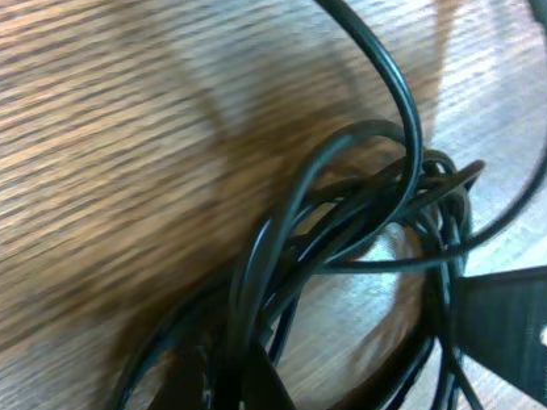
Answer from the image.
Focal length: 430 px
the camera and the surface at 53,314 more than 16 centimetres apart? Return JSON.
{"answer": false}
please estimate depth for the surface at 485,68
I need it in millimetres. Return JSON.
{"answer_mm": 163}
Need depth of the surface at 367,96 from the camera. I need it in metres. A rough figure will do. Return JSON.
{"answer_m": 0.13}
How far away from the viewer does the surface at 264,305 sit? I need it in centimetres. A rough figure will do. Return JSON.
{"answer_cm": 11}
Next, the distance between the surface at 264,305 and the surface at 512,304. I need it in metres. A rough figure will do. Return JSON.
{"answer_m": 0.06}
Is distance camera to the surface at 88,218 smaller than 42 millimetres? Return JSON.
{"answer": false}
